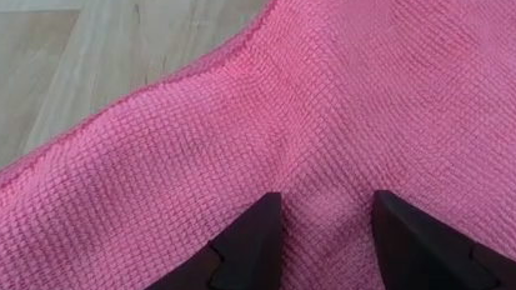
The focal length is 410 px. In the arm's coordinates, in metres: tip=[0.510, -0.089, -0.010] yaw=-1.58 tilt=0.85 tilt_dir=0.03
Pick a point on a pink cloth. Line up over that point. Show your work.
Pink cloth: at (415, 80)
Going straight down, the gripper lands at: (329, 212)
Offset right in the image ≈ 0.028 m
Offset up in the image ≈ 0.038 m
Image right, in the arm's axes = (cos(yaw), sin(yaw)) = (cos(-1.58), sin(-1.58)) = (-0.009, -1.000)
Image up, in the arm's axes = (-sin(yaw), cos(yaw)) = (1.000, -0.009)
Move = offset right · image right + offset up · image up = 0.028 · (-0.009, -1.000) + 0.038 · (1.000, -0.009) = (0.038, -0.028) m
Goal = tip + move = (0.510, -0.089) + (0.038, -0.028) = (0.548, -0.117) m
Distance to move = √(0.038² + (-0.028)²) = 0.047 m
Already lined up (within 0.02 m)? 0.047 ≥ 0.02, so no
